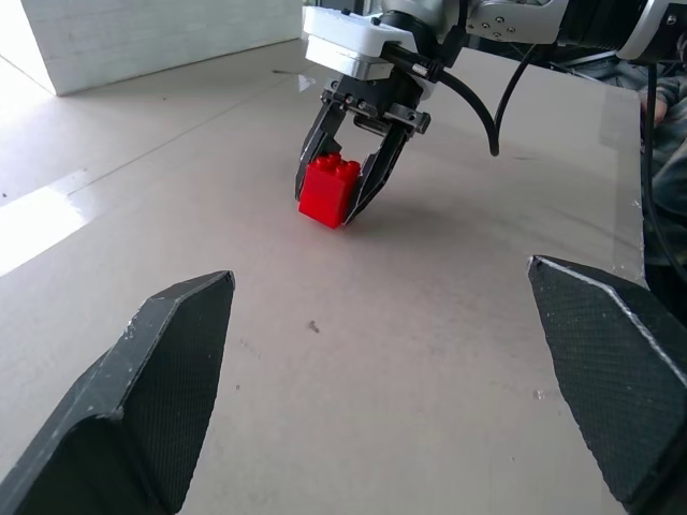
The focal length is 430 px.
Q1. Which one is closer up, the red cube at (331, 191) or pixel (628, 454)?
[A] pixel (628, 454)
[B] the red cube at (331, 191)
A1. A

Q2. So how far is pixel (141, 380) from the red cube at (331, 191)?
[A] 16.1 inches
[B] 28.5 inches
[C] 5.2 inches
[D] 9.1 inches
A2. D

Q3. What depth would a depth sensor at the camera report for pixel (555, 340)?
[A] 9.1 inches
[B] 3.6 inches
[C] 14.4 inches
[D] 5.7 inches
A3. B

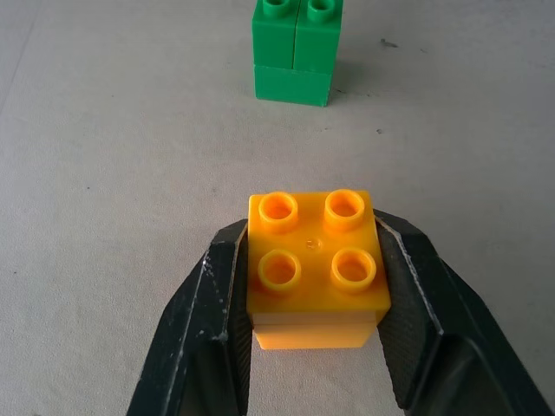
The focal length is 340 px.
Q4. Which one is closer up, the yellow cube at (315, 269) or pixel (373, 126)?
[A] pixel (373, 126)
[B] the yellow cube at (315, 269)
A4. B

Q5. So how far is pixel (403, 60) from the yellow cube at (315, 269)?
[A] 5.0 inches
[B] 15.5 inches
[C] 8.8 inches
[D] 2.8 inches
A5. A

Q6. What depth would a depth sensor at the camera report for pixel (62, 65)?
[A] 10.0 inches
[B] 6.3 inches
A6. B

